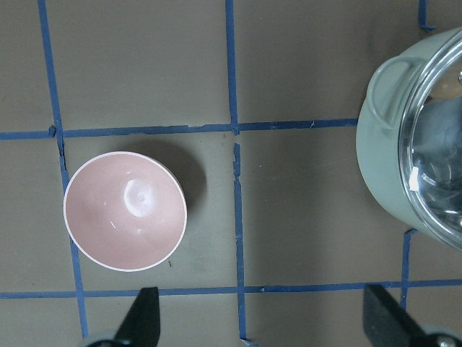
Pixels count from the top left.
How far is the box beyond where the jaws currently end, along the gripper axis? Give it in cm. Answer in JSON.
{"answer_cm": null}
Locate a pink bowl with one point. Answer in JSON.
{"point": [124, 211]}
